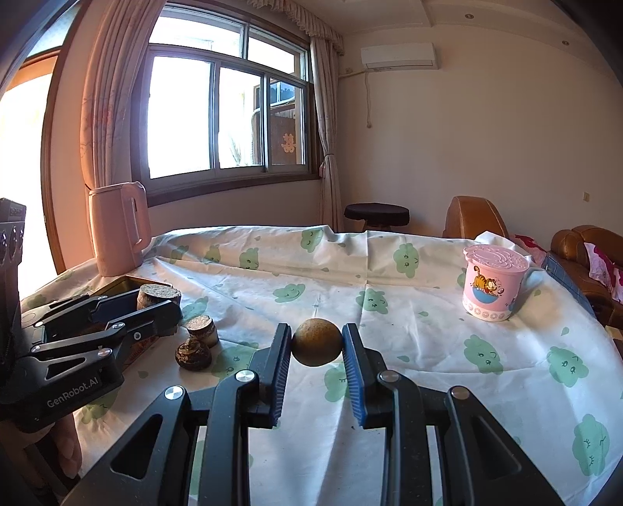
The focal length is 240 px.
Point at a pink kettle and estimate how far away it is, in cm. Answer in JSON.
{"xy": [120, 218], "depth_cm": 41.0}
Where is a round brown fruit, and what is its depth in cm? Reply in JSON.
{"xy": [316, 341], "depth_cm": 10.7}
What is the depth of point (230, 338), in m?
0.259
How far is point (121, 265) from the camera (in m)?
0.435
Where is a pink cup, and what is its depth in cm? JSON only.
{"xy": [496, 269], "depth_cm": 23.1}
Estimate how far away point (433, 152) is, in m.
1.920
